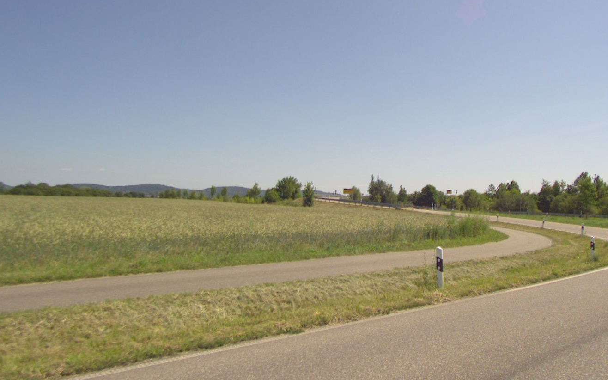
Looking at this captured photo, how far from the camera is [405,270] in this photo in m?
11.9

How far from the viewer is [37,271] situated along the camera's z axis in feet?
36.1

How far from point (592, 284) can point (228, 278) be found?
8.44 metres

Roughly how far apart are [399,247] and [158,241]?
891cm

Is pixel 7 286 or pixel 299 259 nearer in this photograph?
pixel 7 286

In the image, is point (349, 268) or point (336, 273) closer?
point (336, 273)

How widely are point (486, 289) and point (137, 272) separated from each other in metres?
8.11

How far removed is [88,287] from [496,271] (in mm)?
11238

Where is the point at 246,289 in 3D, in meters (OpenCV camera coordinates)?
(-1.11, 1.89, 9.10)

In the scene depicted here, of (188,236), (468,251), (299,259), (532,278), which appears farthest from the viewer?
(468,251)

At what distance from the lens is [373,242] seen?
19.3m

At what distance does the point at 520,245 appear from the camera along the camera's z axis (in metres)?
22.3

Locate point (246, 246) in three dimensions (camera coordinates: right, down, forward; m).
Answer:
(-1.89, 1.82, 15.55)

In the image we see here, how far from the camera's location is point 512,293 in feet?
29.1

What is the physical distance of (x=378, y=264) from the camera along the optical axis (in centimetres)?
1338

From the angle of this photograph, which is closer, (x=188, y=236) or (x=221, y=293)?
(x=221, y=293)

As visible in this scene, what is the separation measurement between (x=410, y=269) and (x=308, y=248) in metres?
5.15

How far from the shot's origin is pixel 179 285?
391 inches

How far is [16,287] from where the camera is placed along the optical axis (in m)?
9.63

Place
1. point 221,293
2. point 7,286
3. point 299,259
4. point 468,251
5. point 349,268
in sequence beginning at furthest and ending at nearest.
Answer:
point 468,251
point 299,259
point 349,268
point 7,286
point 221,293

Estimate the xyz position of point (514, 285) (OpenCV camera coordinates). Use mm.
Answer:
(4742, 2064, 9857)

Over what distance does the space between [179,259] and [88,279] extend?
9.04 ft

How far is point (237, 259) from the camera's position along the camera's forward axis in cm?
1341
